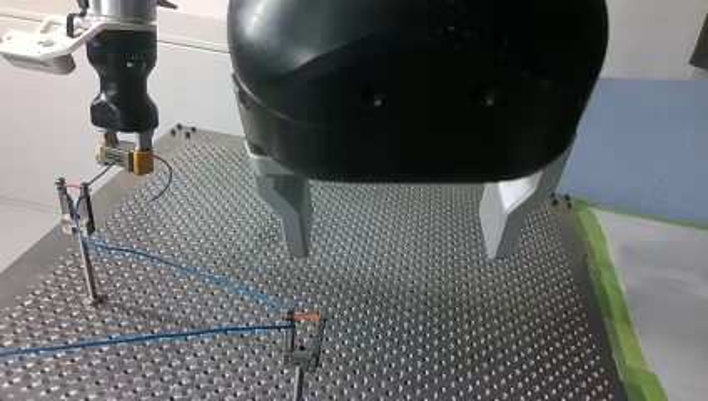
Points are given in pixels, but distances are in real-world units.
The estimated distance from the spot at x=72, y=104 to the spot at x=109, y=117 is 125 centimetres.
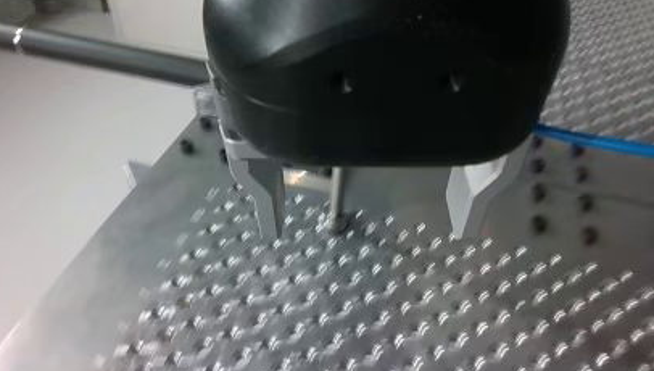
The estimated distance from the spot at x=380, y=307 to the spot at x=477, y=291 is 6 centimetres.
